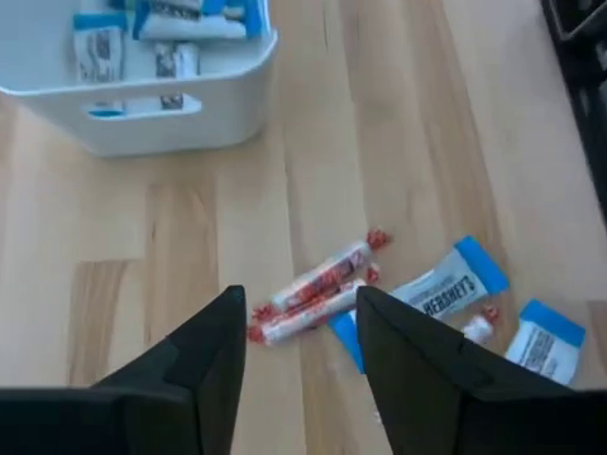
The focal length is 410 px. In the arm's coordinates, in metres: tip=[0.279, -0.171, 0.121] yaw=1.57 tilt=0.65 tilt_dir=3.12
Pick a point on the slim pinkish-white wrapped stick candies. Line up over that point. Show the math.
Slim pinkish-white wrapped stick candies: at (315, 290)
Where the gripper would land: (281, 330)
Error right in the picture: about 0.019 m
Error up in the picture: about 0.022 m
Picture right, in the arm's axes = (cos(yaw), sin(yaw)) = (cos(1.57), sin(1.57)) = (0.001, 1.000)
Picture up, in the arm's axes = (-sin(yaw), cos(yaw)) = (-1.000, 0.001)
Move = error right * picture right + error up * picture up = 0.019 * (0.001, 1.000) + 0.022 * (-1.000, 0.001) = (-0.022, 0.019) m
New position = tip + move = (0.279, -0.171) + (-0.022, 0.019) = (0.257, -0.152) m
Distance to move = sqrt((-0.022)^2 + 0.019^2) = 0.029 m
Lined up already (within 0.02 m)? 0.029 >= 0.02, so no
